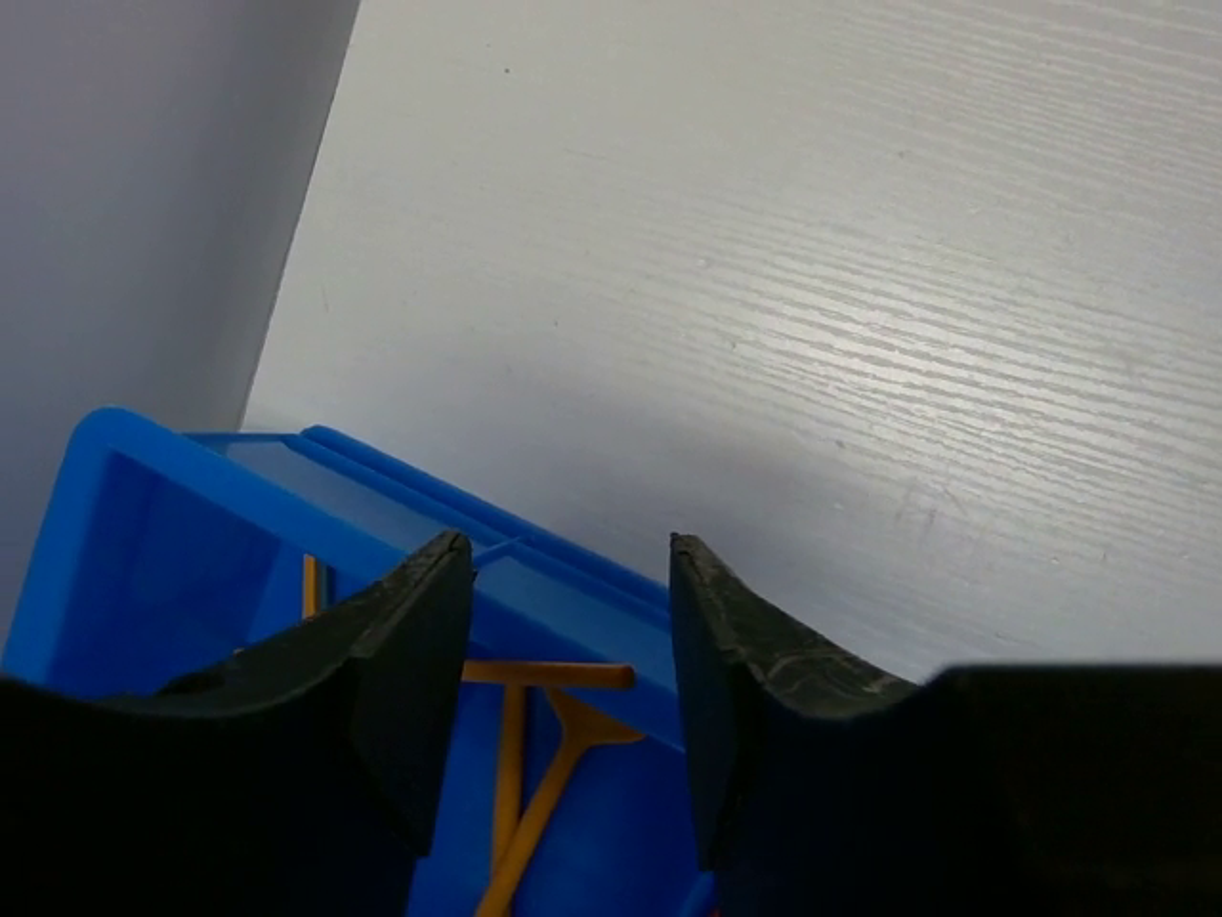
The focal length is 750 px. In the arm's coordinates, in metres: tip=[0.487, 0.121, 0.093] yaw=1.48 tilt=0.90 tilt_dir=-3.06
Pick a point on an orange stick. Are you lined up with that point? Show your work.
Orange stick: at (613, 677)
Where the gripper would land if lowered vertically: (636, 519)
Gap right in the picture ≈ 0.009 m, ignoring height (the point only appears left of the landing spot because of the viewpoint)
Gap up in the picture ≈ -0.023 m
Picture right, in the arm's axes = (cos(yaw), sin(yaw)) = (cos(1.48), sin(1.48)) = (0.091, 0.996)
Picture up, in the arm's axes = (-sin(yaw), cos(yaw)) = (-0.996, 0.091)
Move = gap right × picture right + gap up × picture up = 0.009 × (0.091, 0.996) + (-0.023) × (-0.996, 0.091) = (0.024, 0.007) m
New position = tip + move = (0.487, 0.121) + (0.024, 0.007) = (0.511, 0.128) m
Length of the move = √(0.024² + 0.007²) = 0.025 m
Lined up (within 0.02 m)? 0.025 ≥ 0.02, so no
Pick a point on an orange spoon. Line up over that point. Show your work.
Orange spoon: at (587, 726)
Where the gripper would land if lowered vertically: (636, 519)
Gap right in the picture ≈ -0.014 m
Gap up in the picture ≈ -0.063 m
Picture right, in the arm's axes = (cos(yaw), sin(yaw)) = (cos(1.48), sin(1.48)) = (0.091, 0.996)
Picture up, in the arm's axes = (-sin(yaw), cos(yaw)) = (-0.996, 0.091)
Move = gap right × picture right + gap up × picture up = -0.014 × (0.091, 0.996) + (-0.063) × (-0.996, 0.091) = (0.061, -0.020) m
New position = tip + move = (0.487, 0.121) + (0.061, -0.020) = (0.548, 0.101) m
Length of the move = √(0.061² + (-0.020)²) = 0.064 m
Already lined up (within 0.02 m)? 0.064 ≥ 0.02, so no
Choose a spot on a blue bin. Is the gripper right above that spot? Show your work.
Blue bin: at (176, 539)
Where the gripper would land if lowered vertically: (636, 519)
Gap right in the picture ≈ -0.119 m
Gap up in the picture ≈ -0.004 m
Picture right, in the arm's axes = (cos(yaw), sin(yaw)) = (cos(1.48), sin(1.48)) = (0.091, 0.996)
Picture up, in the arm's axes = (-sin(yaw), cos(yaw)) = (-0.996, 0.091)
Move = gap right × picture right + gap up × picture up = -0.119 × (0.091, 0.996) + (-0.004) × (-0.996, 0.091) = (-0.007, -0.119) m
New position = tip + move = (0.487, 0.121) + (-0.007, -0.119) = (0.480, 0.002) m
Length of the move = √((-0.007)² + (-0.119)²) = 0.119 m
Lined up (within 0.02 m)? 0.119 ≥ 0.02, so no
